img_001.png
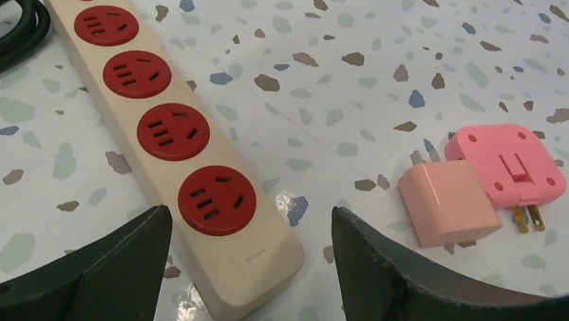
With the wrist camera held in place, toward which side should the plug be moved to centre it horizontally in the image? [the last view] left
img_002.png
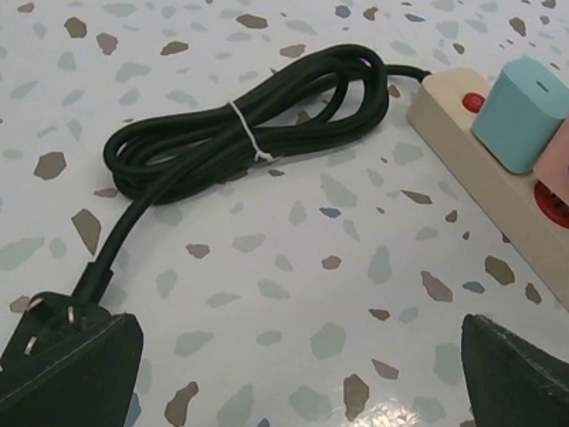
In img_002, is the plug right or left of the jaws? left
